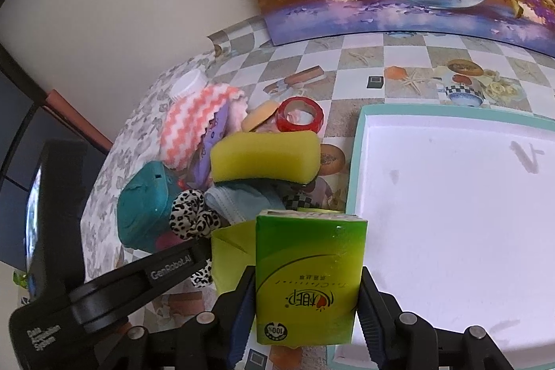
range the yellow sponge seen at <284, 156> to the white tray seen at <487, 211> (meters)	0.186
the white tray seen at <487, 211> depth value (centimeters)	17.1
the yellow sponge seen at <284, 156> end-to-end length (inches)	3.8
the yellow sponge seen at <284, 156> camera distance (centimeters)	19.7
